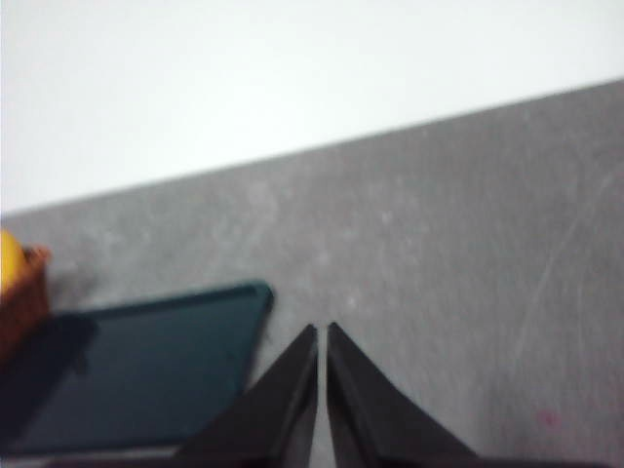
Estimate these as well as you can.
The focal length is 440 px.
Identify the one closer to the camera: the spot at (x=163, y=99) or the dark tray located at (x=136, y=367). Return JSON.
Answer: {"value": "dark tray located at (x=136, y=367)"}
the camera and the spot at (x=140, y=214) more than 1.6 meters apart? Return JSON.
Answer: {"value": false}
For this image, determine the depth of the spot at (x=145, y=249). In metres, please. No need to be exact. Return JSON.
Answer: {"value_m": 0.58}
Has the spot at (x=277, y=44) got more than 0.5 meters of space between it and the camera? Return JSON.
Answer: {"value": true}
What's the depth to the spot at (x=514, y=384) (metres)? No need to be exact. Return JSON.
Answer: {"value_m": 0.26}
